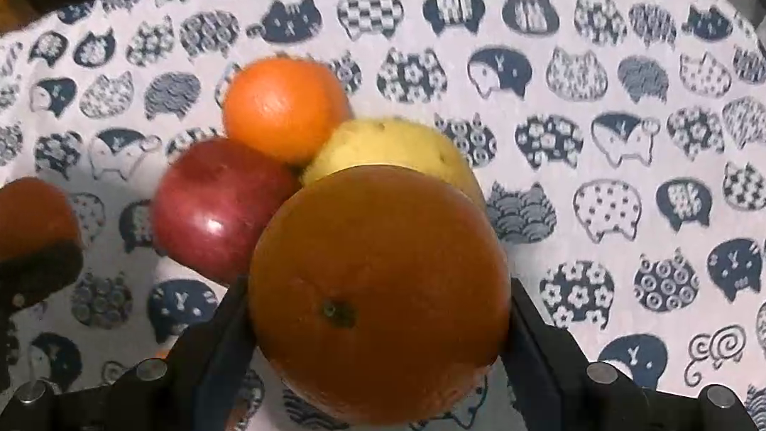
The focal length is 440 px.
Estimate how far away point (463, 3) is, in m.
0.256
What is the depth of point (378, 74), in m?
0.253
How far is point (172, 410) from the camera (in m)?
0.065
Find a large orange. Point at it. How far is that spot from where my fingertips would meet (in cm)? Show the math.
Where the fingertips would meet: pixel (379, 296), depth ≈ 12.9 cm
Large orange: pixel (380, 275), depth ≈ 8.5 cm
Ahead = object depth − fingertip depth = 8.5 − 12.9 = -4.4 cm
Right of the fingertips ≈ 0.0 cm
Down from the fingertips ≈ -1.7 cm
Distance = √(ahead² + right² + down²) = √((-4.4)² + 0.0² + (-1.7)²) = 4.7 cm
